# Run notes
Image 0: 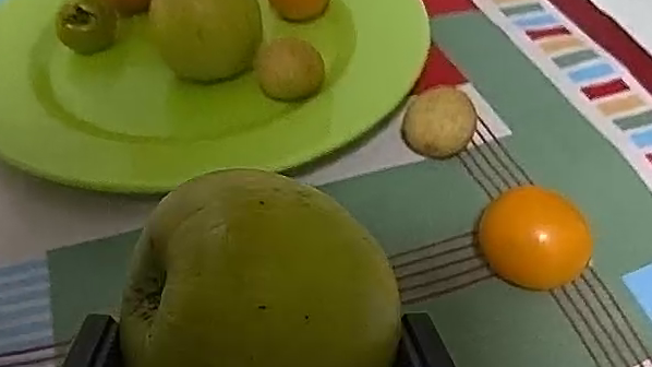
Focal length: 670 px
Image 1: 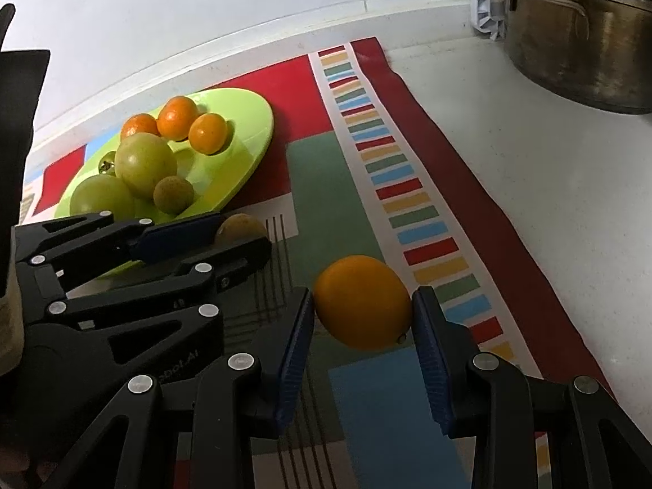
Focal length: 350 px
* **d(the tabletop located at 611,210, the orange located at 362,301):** 163mm
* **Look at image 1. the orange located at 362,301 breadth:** 31mm
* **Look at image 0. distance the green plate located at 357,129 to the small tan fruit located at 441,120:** 33mm
